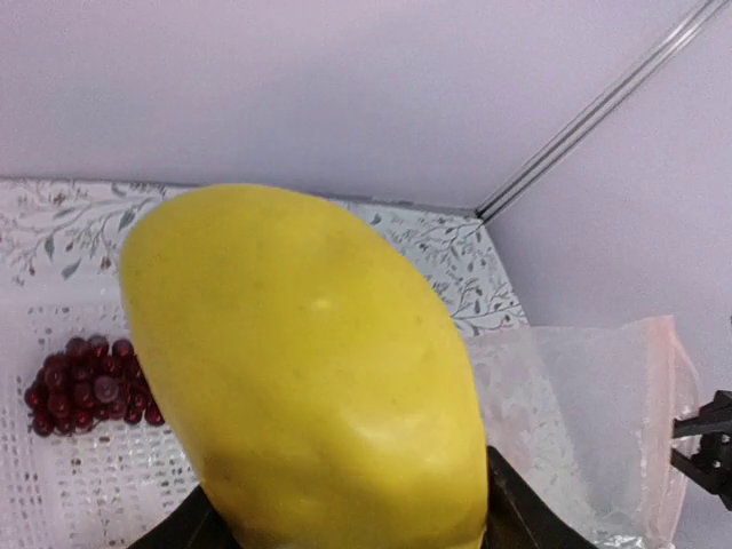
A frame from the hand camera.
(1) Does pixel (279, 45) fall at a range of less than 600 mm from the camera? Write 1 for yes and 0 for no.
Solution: 1
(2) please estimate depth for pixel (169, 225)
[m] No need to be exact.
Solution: 0.08 m
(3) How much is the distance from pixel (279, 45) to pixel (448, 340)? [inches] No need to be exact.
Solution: 15 in
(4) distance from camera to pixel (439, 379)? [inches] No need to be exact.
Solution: 3 in
